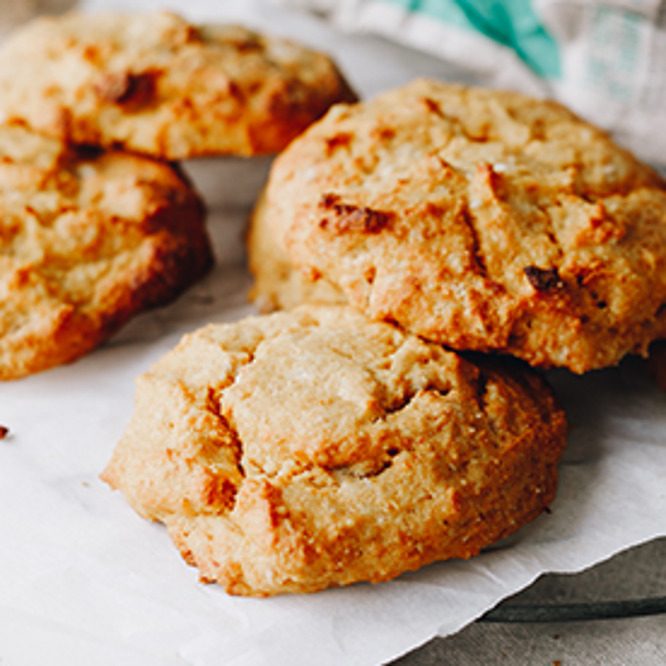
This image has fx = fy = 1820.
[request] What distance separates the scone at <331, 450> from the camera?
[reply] 31.9 cm, roughly.
